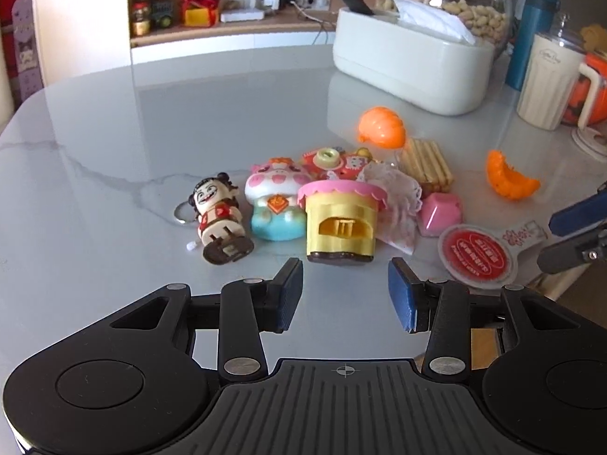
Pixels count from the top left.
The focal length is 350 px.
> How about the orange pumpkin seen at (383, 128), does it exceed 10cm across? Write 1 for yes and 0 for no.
0
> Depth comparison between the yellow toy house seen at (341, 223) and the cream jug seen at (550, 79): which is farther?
the cream jug
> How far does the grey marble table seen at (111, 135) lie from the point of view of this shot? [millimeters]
311mm
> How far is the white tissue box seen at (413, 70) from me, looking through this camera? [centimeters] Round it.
42cm
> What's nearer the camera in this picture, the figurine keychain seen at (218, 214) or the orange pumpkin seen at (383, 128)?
the figurine keychain
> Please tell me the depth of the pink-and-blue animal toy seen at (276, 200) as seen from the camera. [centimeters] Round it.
22cm
